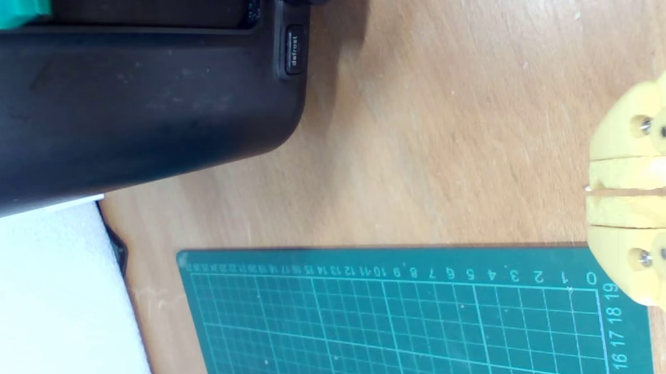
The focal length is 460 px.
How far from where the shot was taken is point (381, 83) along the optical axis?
32.8 centimetres

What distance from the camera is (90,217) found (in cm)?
59.0

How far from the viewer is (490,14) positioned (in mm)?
277

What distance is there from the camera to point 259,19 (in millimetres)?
273

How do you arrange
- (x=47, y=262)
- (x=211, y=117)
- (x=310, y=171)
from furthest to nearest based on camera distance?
(x=47, y=262) → (x=310, y=171) → (x=211, y=117)

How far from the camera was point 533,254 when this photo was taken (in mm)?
286

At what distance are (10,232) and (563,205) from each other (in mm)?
559

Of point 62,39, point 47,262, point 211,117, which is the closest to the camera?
point 62,39

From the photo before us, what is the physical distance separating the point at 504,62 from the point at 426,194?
0.322ft

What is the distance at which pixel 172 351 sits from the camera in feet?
1.90

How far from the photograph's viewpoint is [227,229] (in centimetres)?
46.5

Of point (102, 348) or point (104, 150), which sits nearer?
point (104, 150)

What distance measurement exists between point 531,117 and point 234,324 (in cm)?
36.0

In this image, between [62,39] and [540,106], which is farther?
[540,106]

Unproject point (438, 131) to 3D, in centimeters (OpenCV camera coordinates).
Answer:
(7.0, -3.7, 31.0)

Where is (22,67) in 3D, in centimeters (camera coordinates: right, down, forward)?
(-12.3, -4.7, 18.6)

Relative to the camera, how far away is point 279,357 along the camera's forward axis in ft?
1.49

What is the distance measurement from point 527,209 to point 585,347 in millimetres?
89

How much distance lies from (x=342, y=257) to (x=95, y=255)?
374 millimetres

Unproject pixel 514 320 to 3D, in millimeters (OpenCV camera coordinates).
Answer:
(118, 87, 302)

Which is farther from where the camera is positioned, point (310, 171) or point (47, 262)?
point (47, 262)

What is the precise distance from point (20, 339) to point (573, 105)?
0.58 metres

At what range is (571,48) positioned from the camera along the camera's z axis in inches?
10.07
